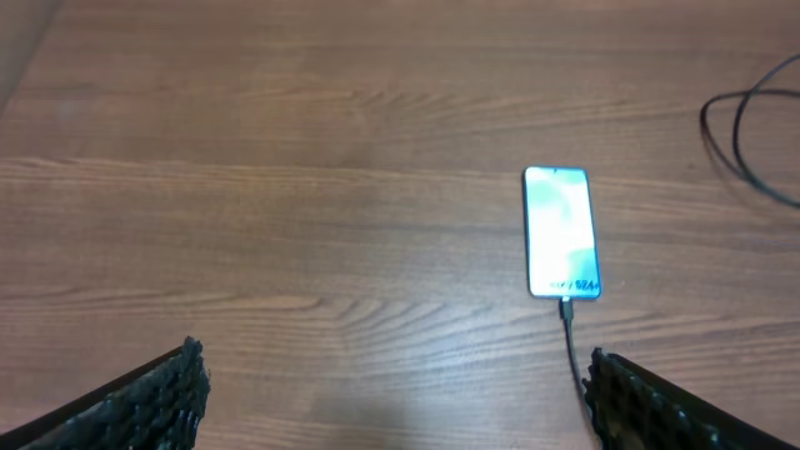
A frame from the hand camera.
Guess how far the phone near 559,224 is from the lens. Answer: Maybe 46.5 centimeters.
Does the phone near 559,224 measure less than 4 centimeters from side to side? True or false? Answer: false
